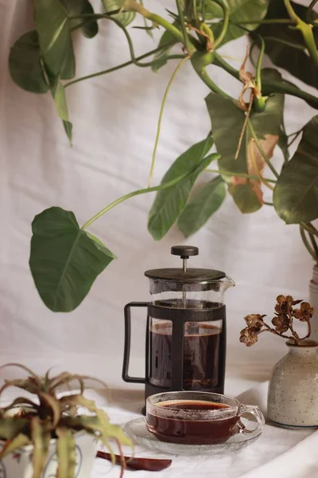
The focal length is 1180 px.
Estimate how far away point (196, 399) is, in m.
1.33
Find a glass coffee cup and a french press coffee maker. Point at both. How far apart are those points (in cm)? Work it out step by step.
Glass coffee cup: pixel (199, 417), depth ~ 127.0 cm
French press coffee maker: pixel (183, 328), depth ~ 141.1 cm
Gap across the image ~ 8.6 cm
Depth gap = 141.1 - 127.0 = 14.1 cm
Distance = sqrt(gap across the image**2 + depth gap**2) = sqrt(8.6**2 + 14.1**2) = 16.5 cm
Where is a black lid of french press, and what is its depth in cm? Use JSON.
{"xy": [188, 272], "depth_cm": 144.7}
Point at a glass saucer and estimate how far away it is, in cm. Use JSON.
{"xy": [181, 448], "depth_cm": 127.3}
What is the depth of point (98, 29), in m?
1.68
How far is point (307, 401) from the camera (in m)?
1.37
